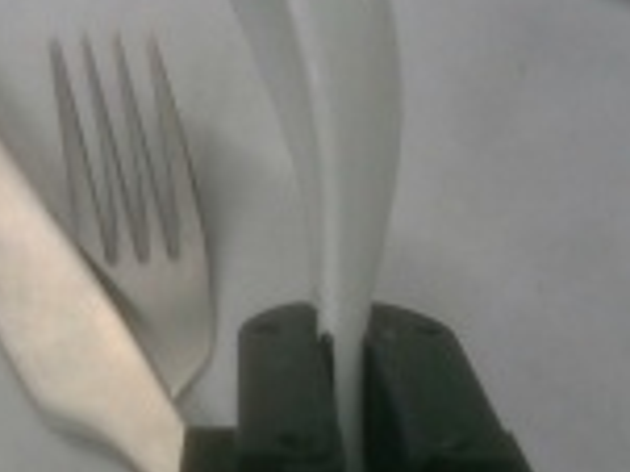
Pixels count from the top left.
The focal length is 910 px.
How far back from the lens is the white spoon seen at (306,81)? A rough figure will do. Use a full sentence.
The depth of the white spoon seen at (306,81) is 0.10 m.

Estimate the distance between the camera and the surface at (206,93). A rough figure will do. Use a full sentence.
The surface at (206,93) is at a depth of 0.17 m.

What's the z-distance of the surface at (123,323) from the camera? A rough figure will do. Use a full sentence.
Seen from the camera, the surface at (123,323) lies at a depth of 0.15 m.

